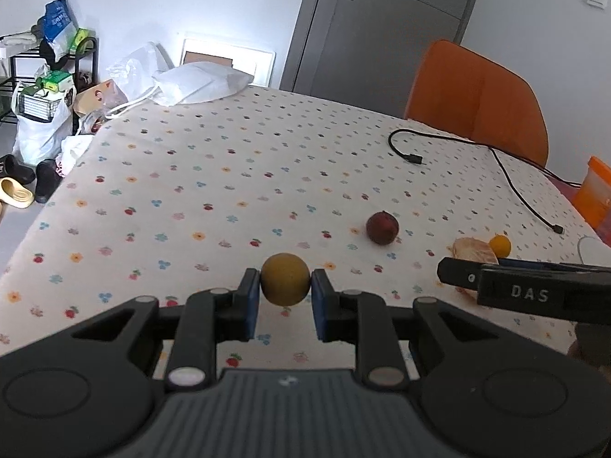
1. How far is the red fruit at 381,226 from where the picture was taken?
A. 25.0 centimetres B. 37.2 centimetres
A. 25.0 centimetres
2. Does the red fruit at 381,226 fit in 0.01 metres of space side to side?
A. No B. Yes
A. No
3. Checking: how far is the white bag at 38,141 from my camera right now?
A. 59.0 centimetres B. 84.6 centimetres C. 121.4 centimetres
C. 121.4 centimetres
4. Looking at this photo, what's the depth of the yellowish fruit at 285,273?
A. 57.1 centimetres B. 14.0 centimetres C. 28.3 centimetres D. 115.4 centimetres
B. 14.0 centimetres
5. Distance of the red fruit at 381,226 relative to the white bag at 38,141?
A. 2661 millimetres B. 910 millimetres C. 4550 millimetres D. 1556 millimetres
D. 1556 millimetres
